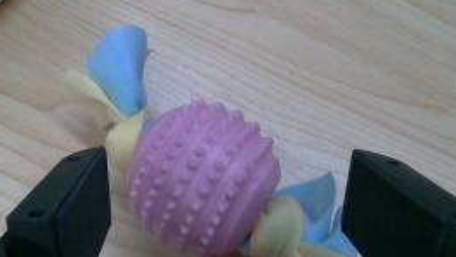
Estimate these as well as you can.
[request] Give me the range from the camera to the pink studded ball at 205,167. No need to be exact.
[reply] 121 millimetres.
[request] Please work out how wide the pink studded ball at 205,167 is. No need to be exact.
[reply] 49 millimetres.
